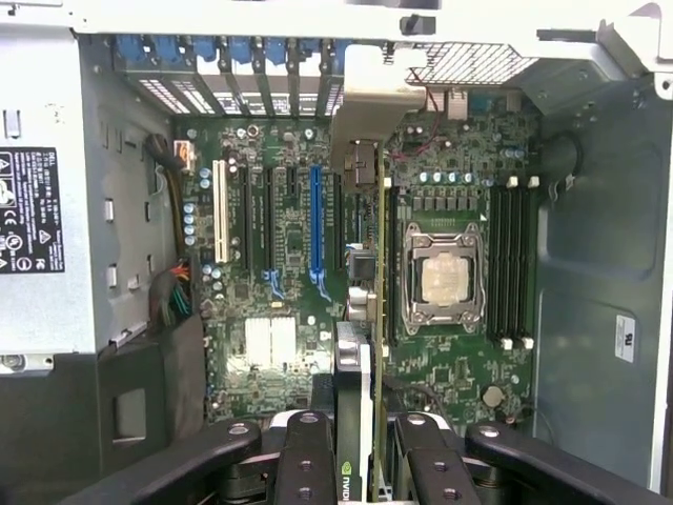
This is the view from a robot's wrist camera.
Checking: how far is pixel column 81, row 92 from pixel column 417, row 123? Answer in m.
~0.256 metres
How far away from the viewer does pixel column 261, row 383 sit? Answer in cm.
Roughly 37.5 centimetres from the viewpoint.
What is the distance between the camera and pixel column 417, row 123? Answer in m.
It's about 0.362 metres away.
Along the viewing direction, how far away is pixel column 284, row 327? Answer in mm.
Looks like 368 millimetres.
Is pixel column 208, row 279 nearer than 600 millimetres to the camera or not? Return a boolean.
True
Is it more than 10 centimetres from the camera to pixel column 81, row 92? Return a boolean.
True
